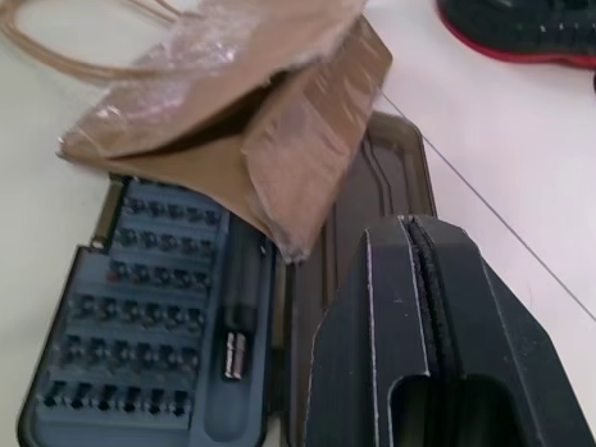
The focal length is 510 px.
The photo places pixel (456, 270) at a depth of 0.07 m.
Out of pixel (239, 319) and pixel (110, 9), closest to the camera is pixel (239, 319).
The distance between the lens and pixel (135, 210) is 0.22 m.
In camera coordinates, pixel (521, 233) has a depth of 0.30 m.
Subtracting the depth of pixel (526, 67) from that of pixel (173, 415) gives -0.26 m.
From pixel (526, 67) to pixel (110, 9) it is 0.34 m.
